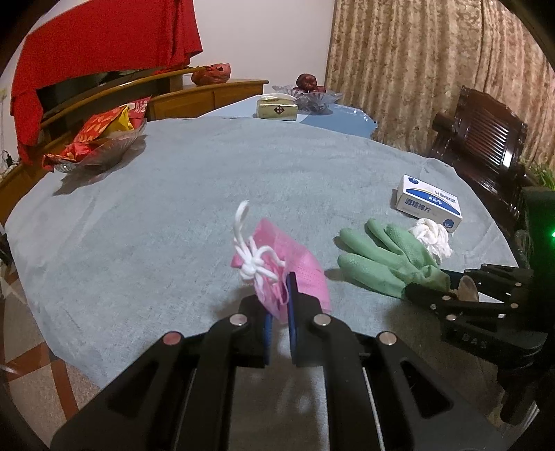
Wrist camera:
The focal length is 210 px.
the spot at (x=225, y=70) distance to camera (centimetres):
107
Euclidean distance the spot at (x=225, y=70) to the spot at (x=223, y=145) (centimetres):
110
sensor-to-spot at (x=318, y=81) distance (centimetres):
205
the spot at (x=357, y=366) vs the spot at (x=342, y=75) farther:
spot at (x=342, y=75)
the spot at (x=223, y=145) camera range (centimetres):
41
